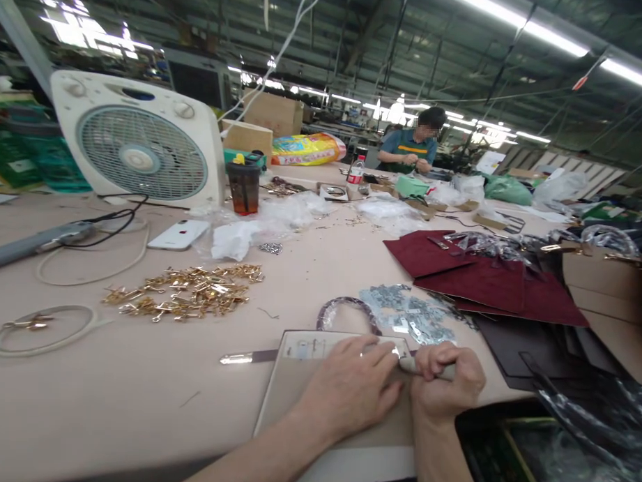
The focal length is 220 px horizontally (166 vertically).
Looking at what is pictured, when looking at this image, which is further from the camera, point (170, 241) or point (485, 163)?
point (485, 163)

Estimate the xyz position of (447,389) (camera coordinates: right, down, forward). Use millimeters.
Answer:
(149, 233, 234)

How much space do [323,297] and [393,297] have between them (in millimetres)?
160

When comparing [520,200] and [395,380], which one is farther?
[520,200]

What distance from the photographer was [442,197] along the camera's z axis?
1121mm

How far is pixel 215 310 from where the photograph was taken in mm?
411

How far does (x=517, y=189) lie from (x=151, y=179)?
7.193ft

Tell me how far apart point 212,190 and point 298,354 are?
59.3 cm

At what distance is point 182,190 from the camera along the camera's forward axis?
673 mm

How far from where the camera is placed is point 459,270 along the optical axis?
0.526m

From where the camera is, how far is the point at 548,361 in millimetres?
350

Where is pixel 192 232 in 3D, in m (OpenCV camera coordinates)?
(-0.304, -0.029, 0.587)

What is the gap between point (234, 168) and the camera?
59.8cm

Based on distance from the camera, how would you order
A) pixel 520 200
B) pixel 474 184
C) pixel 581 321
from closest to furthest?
pixel 581 321
pixel 474 184
pixel 520 200

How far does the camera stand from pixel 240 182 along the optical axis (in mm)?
675

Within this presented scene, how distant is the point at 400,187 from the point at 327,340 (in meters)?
0.994

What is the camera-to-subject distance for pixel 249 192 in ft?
2.273

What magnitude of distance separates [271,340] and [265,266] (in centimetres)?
21.3

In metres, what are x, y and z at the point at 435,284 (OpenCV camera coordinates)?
(0.287, 0.143, 0.504)

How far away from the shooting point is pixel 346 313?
419 millimetres

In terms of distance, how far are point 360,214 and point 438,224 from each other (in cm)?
36.4

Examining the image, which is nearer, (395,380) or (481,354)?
(395,380)

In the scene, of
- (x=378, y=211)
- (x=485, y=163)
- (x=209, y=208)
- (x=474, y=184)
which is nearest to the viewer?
(x=209, y=208)
